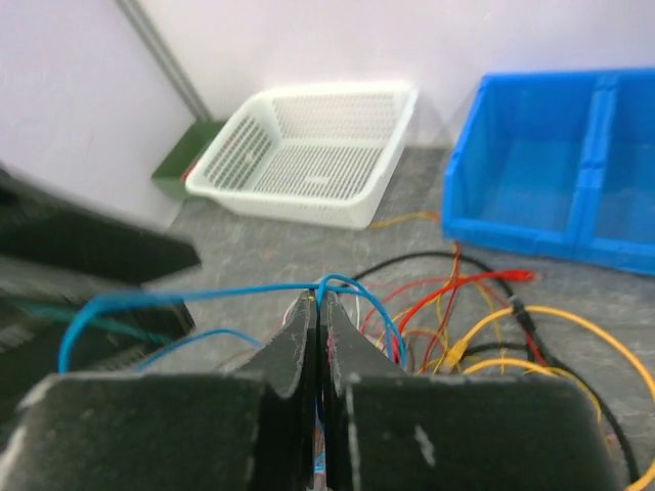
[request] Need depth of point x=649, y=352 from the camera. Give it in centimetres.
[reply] That's 40 cm.
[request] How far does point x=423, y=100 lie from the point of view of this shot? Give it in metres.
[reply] 0.65 m, roughly.
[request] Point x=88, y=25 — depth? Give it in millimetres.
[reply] The camera is 684 mm from point x=88, y=25.
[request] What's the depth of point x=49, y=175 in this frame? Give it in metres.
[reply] Approximately 0.67 m.
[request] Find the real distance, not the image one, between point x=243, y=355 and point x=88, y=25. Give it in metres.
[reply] That's roughly 0.62 m.
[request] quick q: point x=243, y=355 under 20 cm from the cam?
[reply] no
